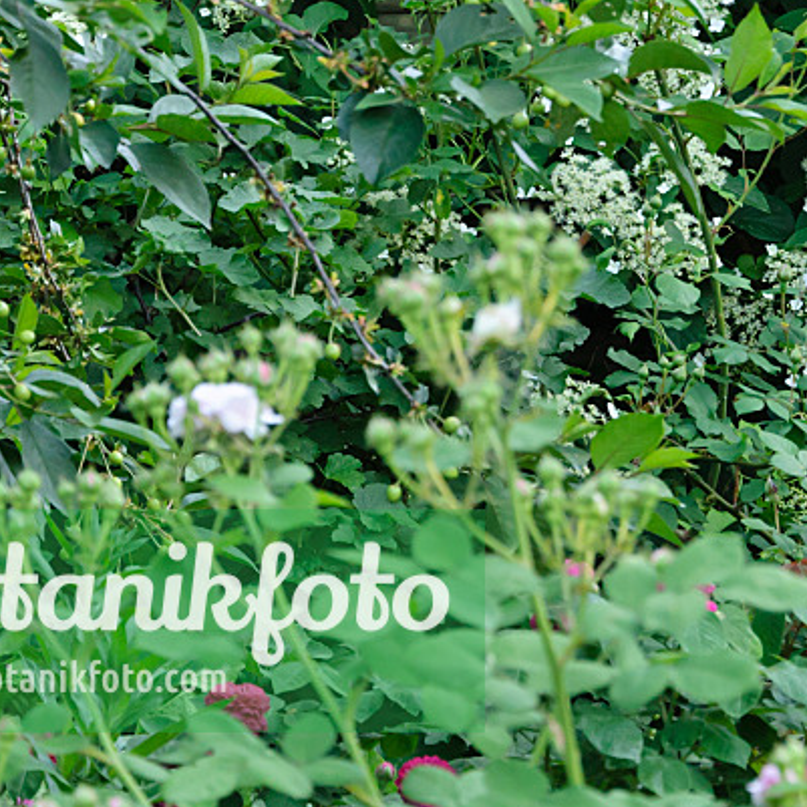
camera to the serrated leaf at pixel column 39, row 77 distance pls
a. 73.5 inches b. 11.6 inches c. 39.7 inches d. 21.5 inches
a.
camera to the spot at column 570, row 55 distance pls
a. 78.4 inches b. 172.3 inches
a.
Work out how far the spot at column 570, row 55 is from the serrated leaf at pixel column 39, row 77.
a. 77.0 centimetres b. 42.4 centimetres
b.
